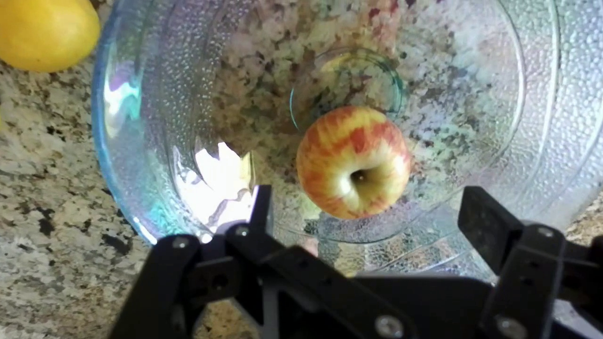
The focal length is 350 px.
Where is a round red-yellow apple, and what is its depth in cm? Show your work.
Pixel: (354, 159)
Opposite edges: (331, 111), (374, 214)
Size in pixels = sqrt((374 - 331)^2 + (214 - 111)^2) = 112 px
Physical size: about 7.8 cm
Depth = focal length * physical size / size in pixels = 350 * 7.8 / 112 = 24.4 cm
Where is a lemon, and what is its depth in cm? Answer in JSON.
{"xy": [49, 27], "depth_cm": 19.4}
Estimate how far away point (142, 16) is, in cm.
15.8
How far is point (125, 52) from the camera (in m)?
0.163
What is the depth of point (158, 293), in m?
0.086
